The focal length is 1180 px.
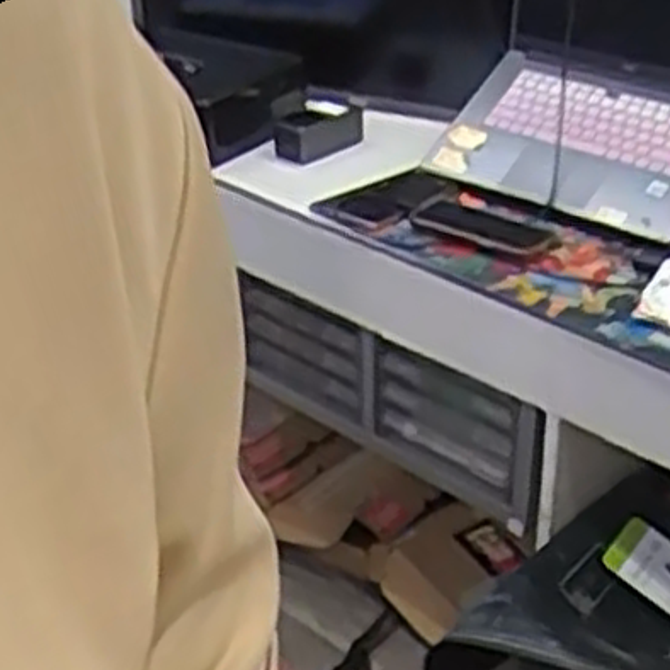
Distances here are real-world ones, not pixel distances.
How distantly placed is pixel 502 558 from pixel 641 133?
31.16 inches

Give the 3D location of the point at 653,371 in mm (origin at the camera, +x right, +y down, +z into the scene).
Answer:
(293, 33, 1068)

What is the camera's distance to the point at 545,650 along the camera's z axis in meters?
1.15

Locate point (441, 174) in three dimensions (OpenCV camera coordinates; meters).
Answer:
(0.122, -0.183, 1.362)

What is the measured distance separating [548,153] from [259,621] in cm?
104.8

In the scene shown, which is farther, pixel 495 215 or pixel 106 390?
pixel 495 215

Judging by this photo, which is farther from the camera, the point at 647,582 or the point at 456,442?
the point at 456,442

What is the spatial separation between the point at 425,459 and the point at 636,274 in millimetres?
469

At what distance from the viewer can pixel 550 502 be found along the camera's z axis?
49.36 inches

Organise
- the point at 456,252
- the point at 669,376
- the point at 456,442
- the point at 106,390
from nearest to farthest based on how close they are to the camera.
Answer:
the point at 106,390 < the point at 669,376 < the point at 456,252 < the point at 456,442

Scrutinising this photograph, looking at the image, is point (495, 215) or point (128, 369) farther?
point (495, 215)

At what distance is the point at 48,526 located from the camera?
0.21 meters

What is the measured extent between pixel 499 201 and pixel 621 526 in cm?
38.5

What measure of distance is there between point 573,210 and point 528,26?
24.1 centimetres

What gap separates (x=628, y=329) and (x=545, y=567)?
30.7cm

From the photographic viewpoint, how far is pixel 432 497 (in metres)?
1.83

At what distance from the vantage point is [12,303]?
8.30 inches

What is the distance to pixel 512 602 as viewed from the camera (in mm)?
1176

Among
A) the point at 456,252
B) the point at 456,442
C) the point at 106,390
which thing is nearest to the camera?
the point at 106,390

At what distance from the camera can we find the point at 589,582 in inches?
49.02

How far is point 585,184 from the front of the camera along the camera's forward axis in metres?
1.28

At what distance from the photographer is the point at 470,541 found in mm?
1808

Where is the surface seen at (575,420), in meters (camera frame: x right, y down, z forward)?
(0.242, 0.086, 1.170)
